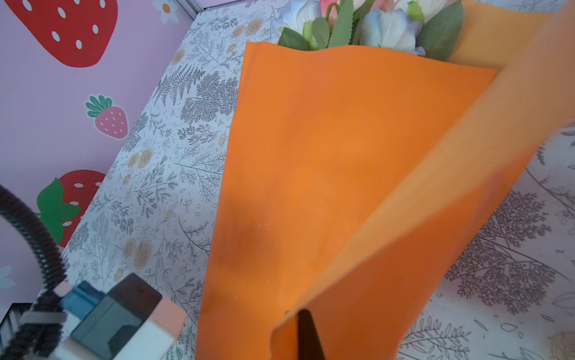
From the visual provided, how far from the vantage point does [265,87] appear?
0.919 feet

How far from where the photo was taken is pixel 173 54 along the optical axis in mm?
636

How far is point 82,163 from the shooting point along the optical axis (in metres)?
0.548

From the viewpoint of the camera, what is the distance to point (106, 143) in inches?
22.56

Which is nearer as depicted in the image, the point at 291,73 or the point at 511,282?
the point at 511,282

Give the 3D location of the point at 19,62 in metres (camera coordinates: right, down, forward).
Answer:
(-0.468, -0.191, 0.452)

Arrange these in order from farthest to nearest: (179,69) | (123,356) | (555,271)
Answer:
(179,69)
(555,271)
(123,356)

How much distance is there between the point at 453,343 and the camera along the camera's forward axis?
0.532 ft

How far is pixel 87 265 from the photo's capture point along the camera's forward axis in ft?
1.421

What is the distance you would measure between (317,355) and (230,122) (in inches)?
13.97

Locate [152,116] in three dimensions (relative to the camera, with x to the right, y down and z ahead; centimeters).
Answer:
(-27.8, -12.3, 52.1)

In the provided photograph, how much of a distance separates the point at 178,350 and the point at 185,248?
0.109 meters

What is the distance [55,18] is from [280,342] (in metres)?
0.667

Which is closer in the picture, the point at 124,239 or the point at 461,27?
the point at 461,27

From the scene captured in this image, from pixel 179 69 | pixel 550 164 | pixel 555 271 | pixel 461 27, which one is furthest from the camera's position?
pixel 179 69

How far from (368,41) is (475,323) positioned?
23.6 centimetres

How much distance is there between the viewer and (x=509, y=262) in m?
0.163

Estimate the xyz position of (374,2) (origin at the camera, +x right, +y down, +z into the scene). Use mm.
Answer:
(87, -163, 240)

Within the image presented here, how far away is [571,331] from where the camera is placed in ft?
0.451

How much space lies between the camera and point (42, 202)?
0.512m

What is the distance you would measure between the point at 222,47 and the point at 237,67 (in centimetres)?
8.7

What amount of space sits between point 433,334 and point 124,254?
16.79 inches
